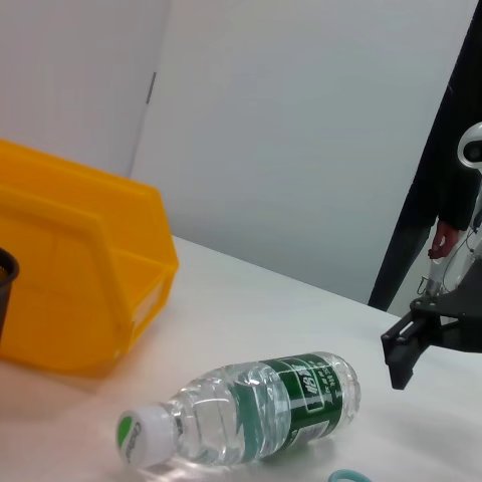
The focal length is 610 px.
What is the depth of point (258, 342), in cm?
58.3
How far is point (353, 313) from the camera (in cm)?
75.7
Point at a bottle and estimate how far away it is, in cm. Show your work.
Pixel: (242, 412)
Opposite edges: (227, 366), (248, 460)
Size in the image = √((248 - 227)² + (460 - 366)²) = 96 px
Physical size ≈ 5.8 cm
Distance = focal length · physical size / size in the image = 610 · 5.8 / 96 = 36.9 cm
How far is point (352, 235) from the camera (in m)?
0.901
